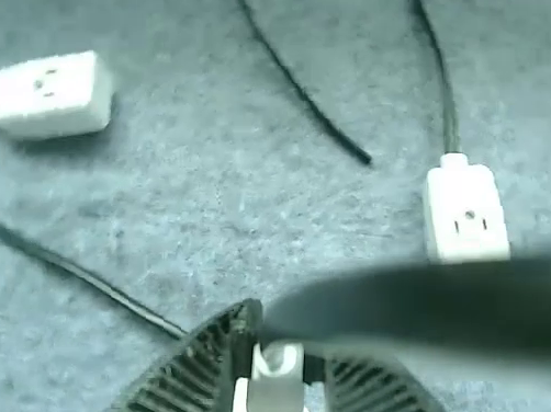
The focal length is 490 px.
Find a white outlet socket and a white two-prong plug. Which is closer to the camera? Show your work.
White outlet socket: at (463, 218), depth ≈ 21.0 cm
White two-prong plug: at (273, 404), depth ≈ 11.1 cm
Depths: 11.1 < 21.0
Closer: white two-prong plug
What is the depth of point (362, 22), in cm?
26.3
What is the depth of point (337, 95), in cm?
24.8
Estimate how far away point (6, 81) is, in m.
0.222
